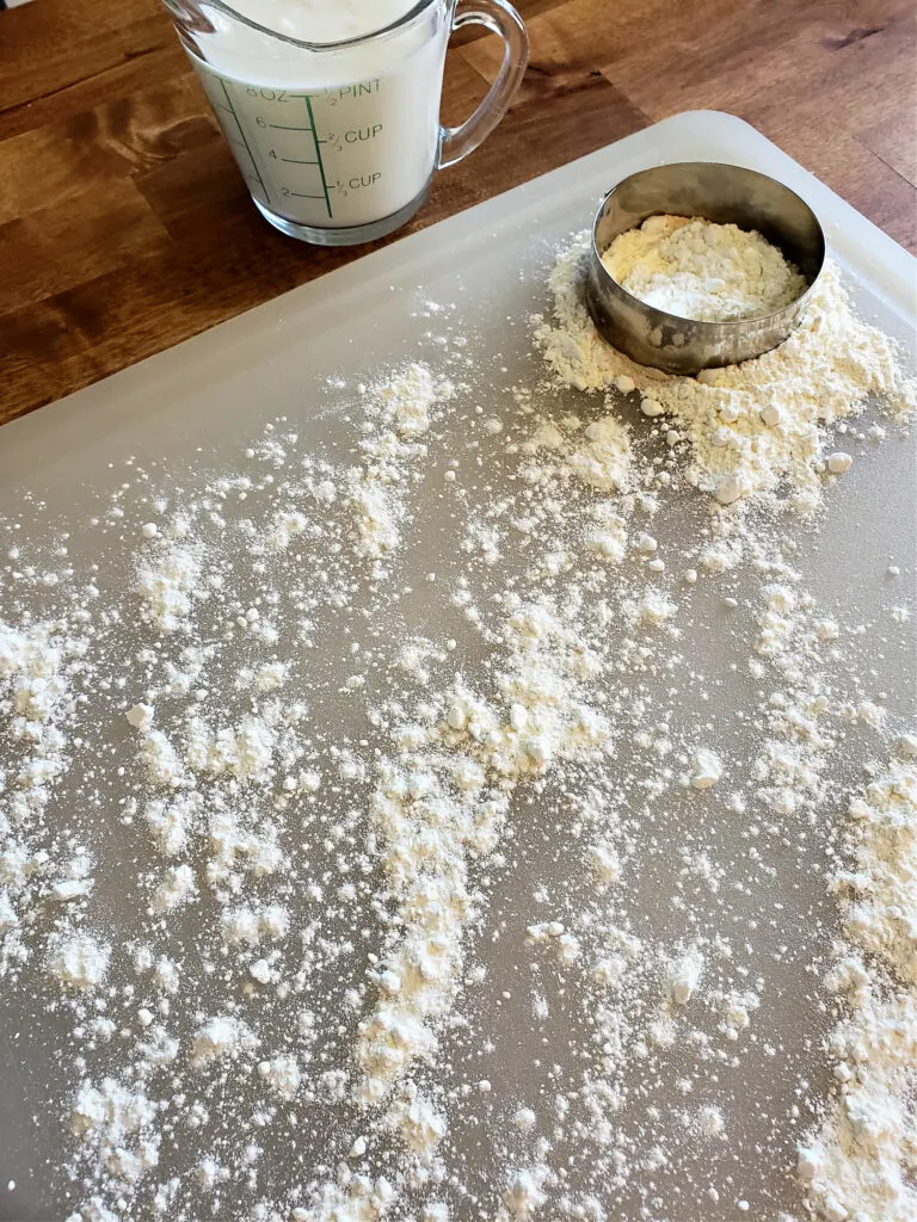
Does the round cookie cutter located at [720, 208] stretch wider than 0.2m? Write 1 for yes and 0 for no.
0
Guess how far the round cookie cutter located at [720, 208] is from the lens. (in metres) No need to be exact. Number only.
0.41
